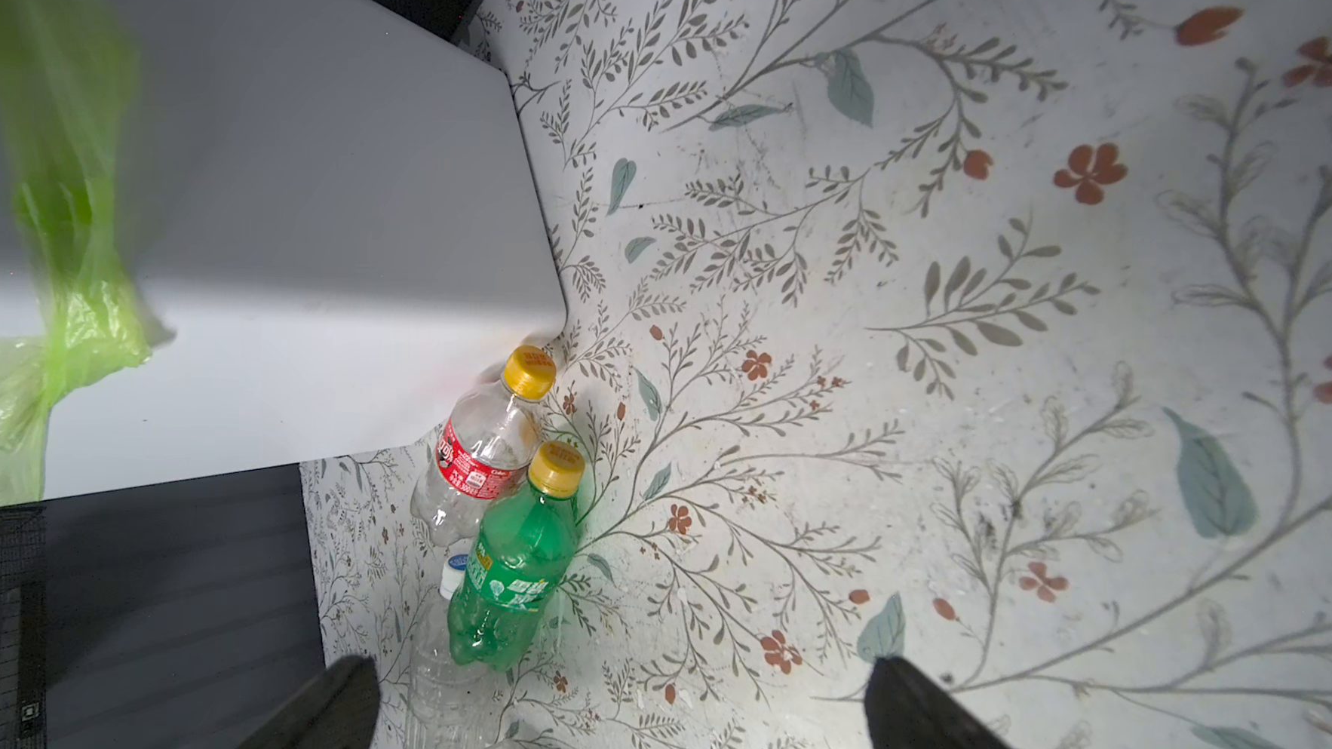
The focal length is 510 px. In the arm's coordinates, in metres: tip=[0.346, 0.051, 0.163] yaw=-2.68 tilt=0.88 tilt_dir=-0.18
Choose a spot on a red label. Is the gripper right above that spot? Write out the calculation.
Red label: pixel (476, 479)
Going straight down, the gripper lands at: (881, 529)
Gap right in the picture ≈ -0.225 m
Gap up in the picture ≈ 0.004 m
Picture right, in the arm's axes = (cos(yaw), sin(yaw)) = (cos(-2.68), sin(-2.68)) = (-0.895, -0.445)
Picture up, in the arm's axes = (-sin(yaw), cos(yaw)) = (0.445, -0.895)
Move = gap right × picture right + gap up × picture up = -0.225 × (-0.895, -0.445) + 0.004 × (0.445, -0.895) = (0.203, 0.097) m
New position = tip + move = (0.346, 0.051) + (0.203, 0.097) = (0.549, 0.148) m
Length of the move = √(0.203² + 0.097²) = 0.225 m
Lined up (within 0.02 m)? 0.225 ≥ 0.02, so no
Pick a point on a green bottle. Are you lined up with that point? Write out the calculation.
Green bottle: pixel (521, 558)
Going straight down, the gripper lands at: (881, 529)
Gap right in the picture ≈ -0.179 m
Gap up in the picture ≈ -0.035 m
Picture right, in the arm's axes = (cos(yaw), sin(yaw)) = (cos(-2.68), sin(-2.68)) = (-0.895, -0.445)
Picture up, in the arm's axes = (-sin(yaw), cos(yaw)) = (0.445, -0.895)
Move = gap right × picture right + gap up × picture up = -0.179 × (-0.895, -0.445) + (-0.035) × (0.445, -0.895) = (0.145, 0.111) m
New position = tip + move = (0.346, 0.051) + (0.145, 0.111) = (0.491, 0.162) m
Length of the move = √(0.145² + 0.111²) = 0.183 m
Lined up (within 0.02 m)? 0.183 ≥ 0.02, so no
